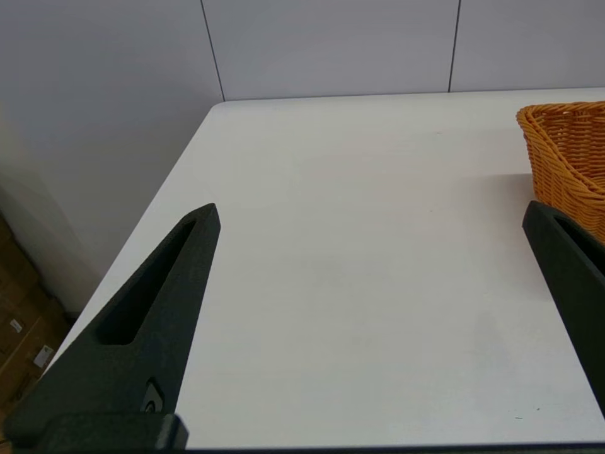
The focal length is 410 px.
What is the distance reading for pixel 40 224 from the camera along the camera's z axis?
913 mm

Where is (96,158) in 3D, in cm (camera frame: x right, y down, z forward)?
(-37.5, -12.6, 79.2)

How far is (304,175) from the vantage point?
519 mm

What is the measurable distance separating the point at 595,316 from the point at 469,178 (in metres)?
0.433

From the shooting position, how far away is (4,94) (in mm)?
723

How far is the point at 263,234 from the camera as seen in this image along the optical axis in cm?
43.8

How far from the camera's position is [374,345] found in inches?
12.58

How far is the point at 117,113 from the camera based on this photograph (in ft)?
2.407

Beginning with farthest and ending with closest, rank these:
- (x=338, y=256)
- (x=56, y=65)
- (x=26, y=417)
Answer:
(x=56, y=65) > (x=338, y=256) > (x=26, y=417)

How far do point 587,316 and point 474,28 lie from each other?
0.661 m

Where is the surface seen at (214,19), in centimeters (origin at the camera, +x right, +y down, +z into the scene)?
(-13.1, -31.5, 63.5)

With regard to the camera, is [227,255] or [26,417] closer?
[26,417]

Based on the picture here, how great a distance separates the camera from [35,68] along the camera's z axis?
691mm

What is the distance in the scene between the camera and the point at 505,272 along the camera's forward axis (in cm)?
36.5

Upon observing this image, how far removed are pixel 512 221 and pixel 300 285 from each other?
0.240 m

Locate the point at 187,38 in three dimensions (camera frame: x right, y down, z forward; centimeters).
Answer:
(-17.6, -29.1, 65.3)

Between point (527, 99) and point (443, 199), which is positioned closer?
point (443, 199)

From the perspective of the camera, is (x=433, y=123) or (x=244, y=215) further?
(x=433, y=123)

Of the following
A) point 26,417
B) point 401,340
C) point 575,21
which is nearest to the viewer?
point 26,417

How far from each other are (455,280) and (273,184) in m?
0.251

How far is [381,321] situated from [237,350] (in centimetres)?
12.0

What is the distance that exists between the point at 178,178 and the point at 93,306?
21.3cm

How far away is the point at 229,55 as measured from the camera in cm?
66.7
